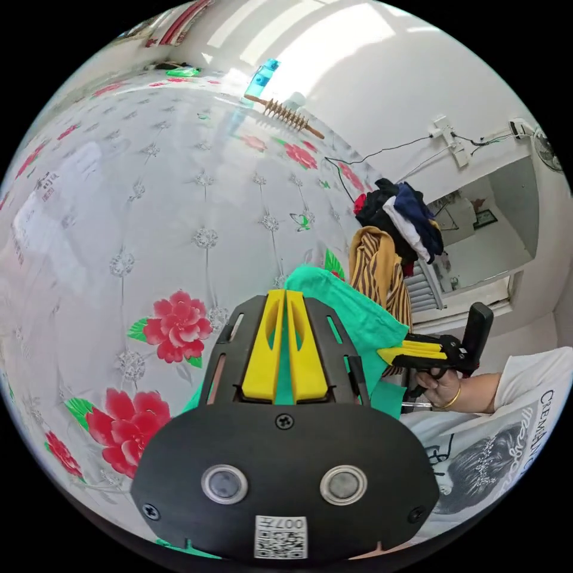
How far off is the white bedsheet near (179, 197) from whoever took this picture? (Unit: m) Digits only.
0.189
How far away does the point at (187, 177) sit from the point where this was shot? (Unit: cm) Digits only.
20.4
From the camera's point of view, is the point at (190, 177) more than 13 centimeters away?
Yes.
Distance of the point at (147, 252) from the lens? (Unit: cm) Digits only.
15.0
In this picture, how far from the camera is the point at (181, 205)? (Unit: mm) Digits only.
189
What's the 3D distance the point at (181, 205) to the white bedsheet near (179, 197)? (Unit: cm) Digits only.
1.7
